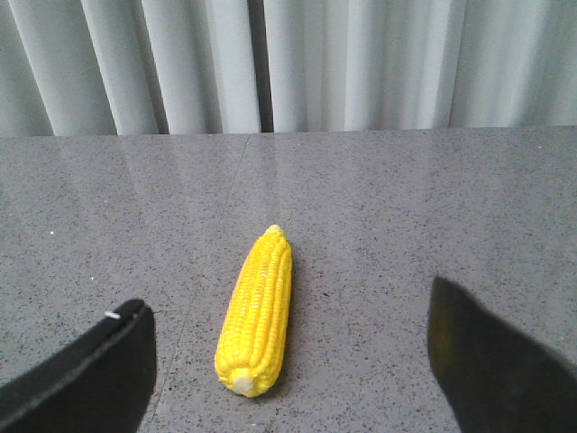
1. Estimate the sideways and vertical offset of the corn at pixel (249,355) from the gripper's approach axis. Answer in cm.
left 2.9cm, down 13.2cm
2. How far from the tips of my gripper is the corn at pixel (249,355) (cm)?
20.2cm
